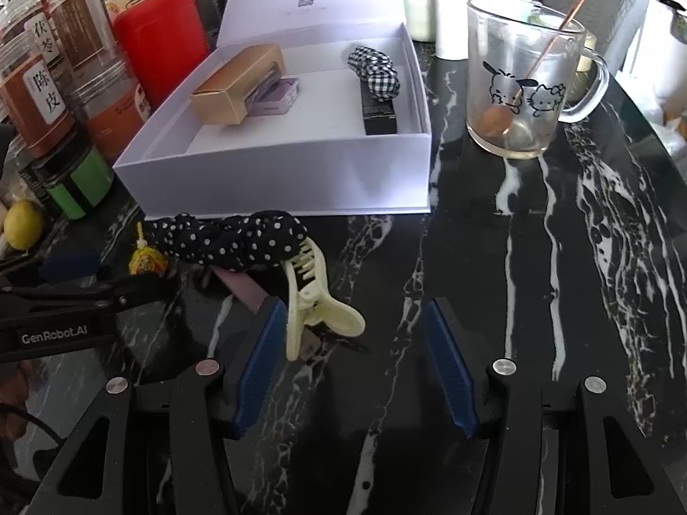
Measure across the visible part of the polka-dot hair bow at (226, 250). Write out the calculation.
Real size ≈ 2.7 cm
Edges: (225, 218), (227, 269)
Apparent size = sqrt((227 - 225)^2 + (269 - 218)^2) = 51 px
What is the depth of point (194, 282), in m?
0.186
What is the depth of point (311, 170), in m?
0.181
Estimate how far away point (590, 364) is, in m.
0.123
